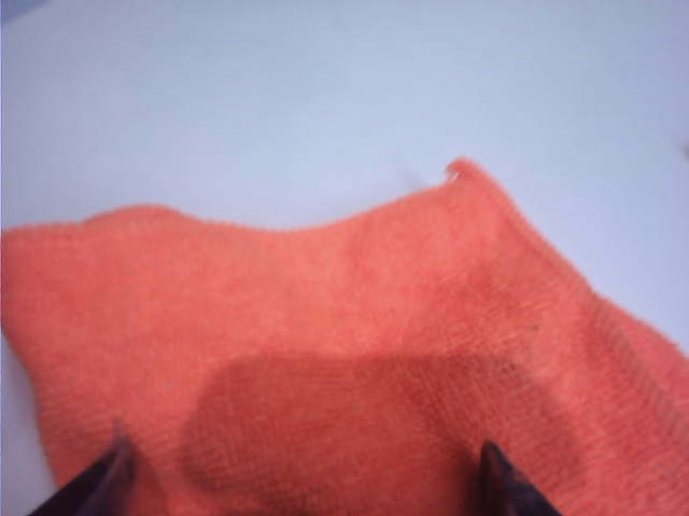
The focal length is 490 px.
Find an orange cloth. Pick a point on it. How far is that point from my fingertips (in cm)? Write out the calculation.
Where the fingertips would meet: at (305, 446), depth ~ 9.6 cm
Orange cloth: at (326, 370), depth ~ 12.3 cm
Ahead = object depth - fingertip depth = 12.3 - 9.6 = 2.7 cm
Right of the fingertips ~ 0.3 cm
Down from the fingertips ~ -0.8 cm
Total distance = sqrt(ahead**2 + right**2 + down**2) = sqrt(2.7**2 + 0.3**2 + (-0.8)**2) = 2.8 cm
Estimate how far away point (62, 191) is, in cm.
19.7
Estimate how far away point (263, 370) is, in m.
0.12
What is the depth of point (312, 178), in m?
0.19
